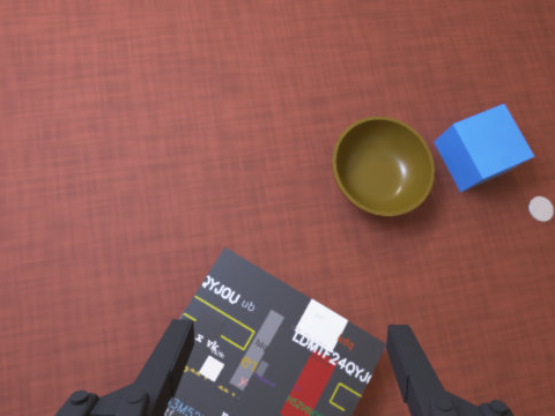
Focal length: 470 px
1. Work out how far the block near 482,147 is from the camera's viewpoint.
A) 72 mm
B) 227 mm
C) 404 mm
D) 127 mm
C) 404 mm
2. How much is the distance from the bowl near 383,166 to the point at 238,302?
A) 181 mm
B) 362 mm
A) 181 mm
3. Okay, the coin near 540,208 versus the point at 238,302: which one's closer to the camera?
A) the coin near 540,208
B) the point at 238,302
B) the point at 238,302
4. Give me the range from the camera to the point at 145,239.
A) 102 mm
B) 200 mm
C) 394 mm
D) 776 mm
C) 394 mm
